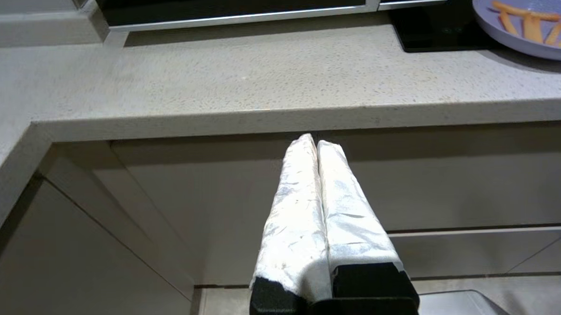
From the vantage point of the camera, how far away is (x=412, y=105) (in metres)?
0.351

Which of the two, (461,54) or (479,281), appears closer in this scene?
(461,54)

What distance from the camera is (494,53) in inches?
15.36

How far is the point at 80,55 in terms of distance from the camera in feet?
1.535

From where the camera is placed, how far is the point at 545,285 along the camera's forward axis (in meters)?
0.921

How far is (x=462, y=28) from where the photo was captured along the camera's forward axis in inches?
16.61

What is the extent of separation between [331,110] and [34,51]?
466 mm

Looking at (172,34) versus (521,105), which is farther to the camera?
(172,34)

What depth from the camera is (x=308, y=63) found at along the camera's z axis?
40.9 cm

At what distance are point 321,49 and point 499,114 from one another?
0.760 feet

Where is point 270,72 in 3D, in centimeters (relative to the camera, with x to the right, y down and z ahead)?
(-1.1, -11.0, 40.6)

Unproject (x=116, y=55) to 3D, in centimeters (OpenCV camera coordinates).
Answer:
(-23.8, -14.8, 45.9)

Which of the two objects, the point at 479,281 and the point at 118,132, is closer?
the point at 118,132

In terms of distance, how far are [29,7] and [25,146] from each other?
9.45 inches

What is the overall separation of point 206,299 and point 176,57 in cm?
80.2

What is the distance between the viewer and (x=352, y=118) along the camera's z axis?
1.217 feet

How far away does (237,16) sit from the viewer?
0.451 meters

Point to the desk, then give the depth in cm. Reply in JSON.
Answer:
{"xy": [265, 80], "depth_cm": 39.8}
